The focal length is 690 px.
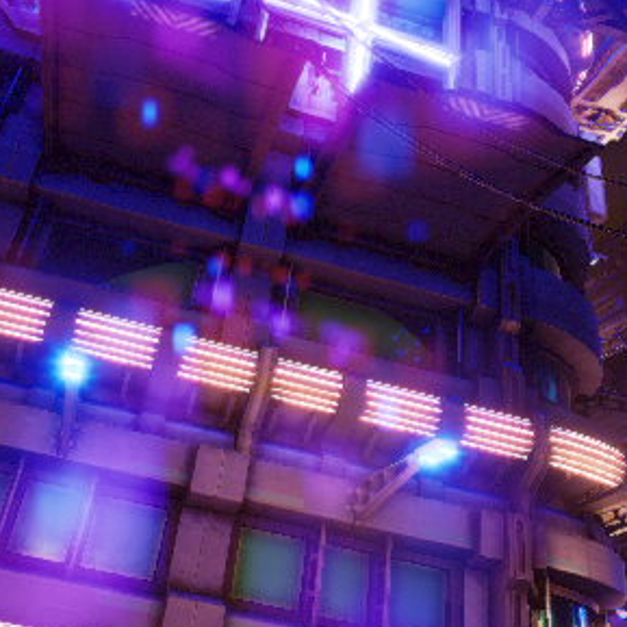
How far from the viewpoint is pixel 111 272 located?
13123 mm

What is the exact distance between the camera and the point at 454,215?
13427 mm

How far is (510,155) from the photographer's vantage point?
11.7 metres

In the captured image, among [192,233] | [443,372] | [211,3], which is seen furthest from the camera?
[211,3]

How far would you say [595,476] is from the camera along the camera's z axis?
13600 millimetres

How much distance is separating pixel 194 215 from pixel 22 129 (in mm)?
3743

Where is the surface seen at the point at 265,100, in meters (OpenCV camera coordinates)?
(-0.82, -3.56, 11.13)

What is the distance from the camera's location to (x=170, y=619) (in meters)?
10.5

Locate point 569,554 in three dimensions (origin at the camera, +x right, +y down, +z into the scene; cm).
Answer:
(439, 410, 1315)

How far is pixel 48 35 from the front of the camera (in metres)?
10.0

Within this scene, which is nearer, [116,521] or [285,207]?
[116,521]

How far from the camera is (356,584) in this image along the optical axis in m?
12.4

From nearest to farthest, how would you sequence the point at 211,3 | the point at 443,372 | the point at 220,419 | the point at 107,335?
1. the point at 107,335
2. the point at 220,419
3. the point at 443,372
4. the point at 211,3

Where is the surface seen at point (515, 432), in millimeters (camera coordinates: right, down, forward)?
(3518, 2023, 13056)

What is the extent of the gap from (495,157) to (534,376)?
16.1ft

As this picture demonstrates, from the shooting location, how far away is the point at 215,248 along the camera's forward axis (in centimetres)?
1362

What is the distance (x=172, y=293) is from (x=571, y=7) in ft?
27.8

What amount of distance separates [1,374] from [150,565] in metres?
4.00

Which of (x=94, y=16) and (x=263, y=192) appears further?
(x=263, y=192)

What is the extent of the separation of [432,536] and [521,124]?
6952 mm

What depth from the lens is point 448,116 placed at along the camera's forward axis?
1099cm

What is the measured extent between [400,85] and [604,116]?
18793 mm

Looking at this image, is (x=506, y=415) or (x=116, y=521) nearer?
(x=116, y=521)
